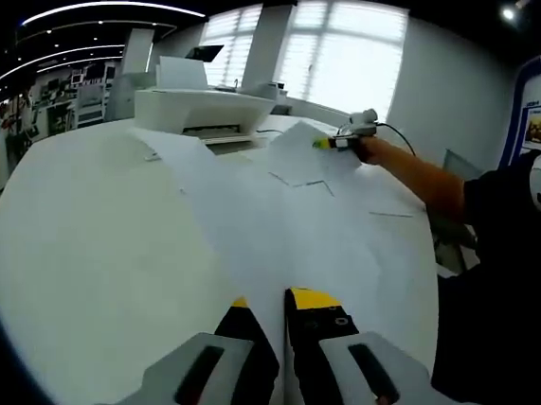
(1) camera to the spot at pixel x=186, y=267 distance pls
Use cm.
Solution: 18.3
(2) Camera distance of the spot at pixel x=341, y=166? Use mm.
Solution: 537
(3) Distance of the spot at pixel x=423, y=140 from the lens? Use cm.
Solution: 173.1
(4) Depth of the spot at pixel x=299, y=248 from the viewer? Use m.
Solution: 0.238
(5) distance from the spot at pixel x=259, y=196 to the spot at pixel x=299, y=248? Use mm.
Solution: 124
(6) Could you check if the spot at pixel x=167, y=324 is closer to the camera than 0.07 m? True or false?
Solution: False
